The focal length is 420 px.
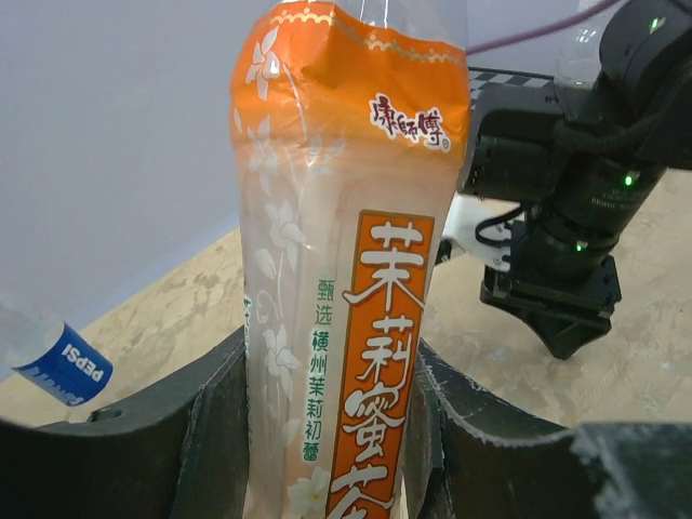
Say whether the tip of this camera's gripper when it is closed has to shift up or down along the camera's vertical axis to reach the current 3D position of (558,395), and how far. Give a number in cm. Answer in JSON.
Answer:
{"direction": "down", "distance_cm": 9.7}

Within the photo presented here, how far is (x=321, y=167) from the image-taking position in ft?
0.281

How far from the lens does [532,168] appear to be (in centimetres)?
25.6

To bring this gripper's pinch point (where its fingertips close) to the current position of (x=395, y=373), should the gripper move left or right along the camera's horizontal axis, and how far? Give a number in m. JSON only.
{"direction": "right", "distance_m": 0.018}

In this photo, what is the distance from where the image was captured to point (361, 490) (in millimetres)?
102

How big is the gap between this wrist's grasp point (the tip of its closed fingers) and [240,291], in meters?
0.467

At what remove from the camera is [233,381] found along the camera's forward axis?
9.9cm

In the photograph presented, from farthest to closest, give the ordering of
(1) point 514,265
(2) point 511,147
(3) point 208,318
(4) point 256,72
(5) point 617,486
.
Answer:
(3) point 208,318 → (1) point 514,265 → (2) point 511,147 → (4) point 256,72 → (5) point 617,486

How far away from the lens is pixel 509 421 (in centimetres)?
6.9

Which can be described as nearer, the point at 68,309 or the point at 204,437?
the point at 204,437

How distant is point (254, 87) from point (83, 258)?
2.107ft

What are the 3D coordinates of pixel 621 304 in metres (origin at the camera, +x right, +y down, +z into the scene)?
(0.278, 0.043, 0.433)

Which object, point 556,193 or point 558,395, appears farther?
point 558,395

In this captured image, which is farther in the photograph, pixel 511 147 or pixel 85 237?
pixel 85 237

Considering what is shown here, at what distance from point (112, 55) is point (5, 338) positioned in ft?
1.228

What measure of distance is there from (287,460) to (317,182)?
0.209 ft

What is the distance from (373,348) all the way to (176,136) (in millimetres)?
625

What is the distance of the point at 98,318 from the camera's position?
63.1cm

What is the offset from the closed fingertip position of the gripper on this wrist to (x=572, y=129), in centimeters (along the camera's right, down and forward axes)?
(13.3, -10.0, 8.9)

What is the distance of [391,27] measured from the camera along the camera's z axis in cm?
9.3

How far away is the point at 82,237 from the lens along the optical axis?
60.0 cm

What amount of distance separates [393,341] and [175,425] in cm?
4.9

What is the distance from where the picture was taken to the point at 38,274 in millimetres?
584

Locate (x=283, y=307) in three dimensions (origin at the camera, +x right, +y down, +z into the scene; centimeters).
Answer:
(-1.5, 1.0, 9.5)

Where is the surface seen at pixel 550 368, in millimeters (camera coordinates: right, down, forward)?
(191, 101, 404)

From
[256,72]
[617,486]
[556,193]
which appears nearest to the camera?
[617,486]

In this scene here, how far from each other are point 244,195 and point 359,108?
0.033 m
